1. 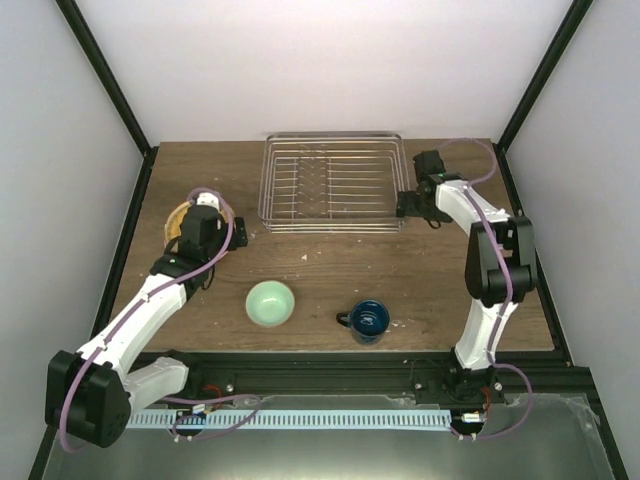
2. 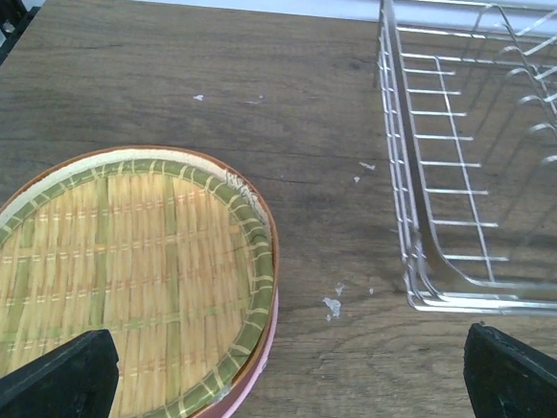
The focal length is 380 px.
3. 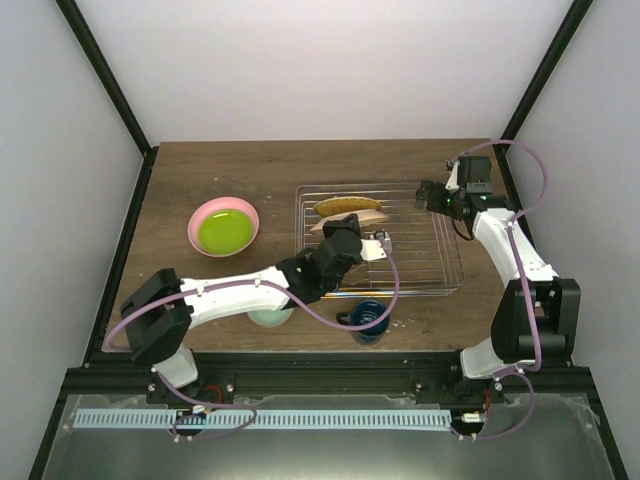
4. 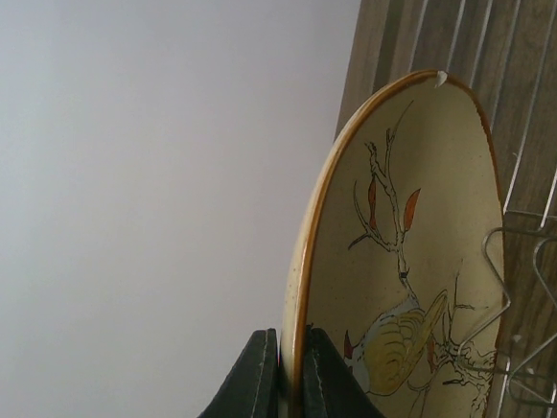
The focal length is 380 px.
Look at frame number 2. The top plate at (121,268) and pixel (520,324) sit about 29.1 cm from each other.
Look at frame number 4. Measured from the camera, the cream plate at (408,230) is 15.5 cm away.
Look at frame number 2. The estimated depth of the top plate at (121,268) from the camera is 24.6 cm.
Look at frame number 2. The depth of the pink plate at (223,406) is 20.6 cm.
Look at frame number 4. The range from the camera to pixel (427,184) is 16.2 cm.
